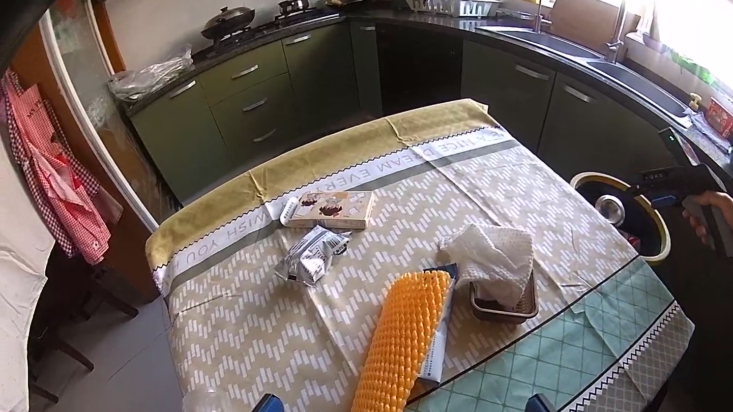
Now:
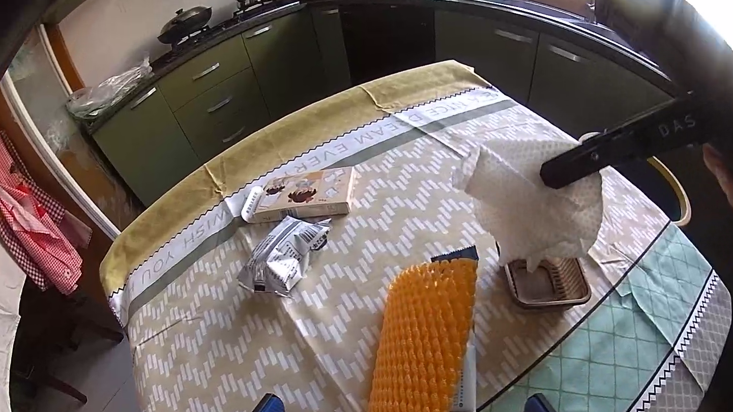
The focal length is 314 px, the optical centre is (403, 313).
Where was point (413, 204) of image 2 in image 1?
[416, 227]
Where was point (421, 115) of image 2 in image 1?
[434, 150]
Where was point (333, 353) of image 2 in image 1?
[343, 331]
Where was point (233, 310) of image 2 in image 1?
[268, 292]
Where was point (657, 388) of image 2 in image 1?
[598, 390]
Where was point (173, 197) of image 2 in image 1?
[220, 195]
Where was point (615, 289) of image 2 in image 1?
[570, 307]
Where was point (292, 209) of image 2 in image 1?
[321, 220]
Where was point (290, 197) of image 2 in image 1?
[320, 210]
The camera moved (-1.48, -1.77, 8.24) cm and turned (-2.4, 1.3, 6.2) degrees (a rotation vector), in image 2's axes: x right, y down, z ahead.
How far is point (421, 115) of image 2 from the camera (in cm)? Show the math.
Match in image 1: (434, 150)
Lens distortion: too large to triangulate
Estimated depth: about 35.8 cm
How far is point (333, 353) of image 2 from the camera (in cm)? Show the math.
Match in image 1: (343, 331)
Lens distortion: small
With the camera's turn undone = (343, 331) rotated by (2.4, -1.3, -6.2) degrees = (337, 325)
Shift in y = 325 - 353 = -28 px
Pixels from centre = 325 - 313 = 12 px
Depth = (focal length * move down - pixels from centre * move ahead) / shift = (314 * (-1.77) - 12 * 8.24) / (-28) = (-555.78 - 98.88) / (-28) = -654.66 / (-28) = 23.4 cm
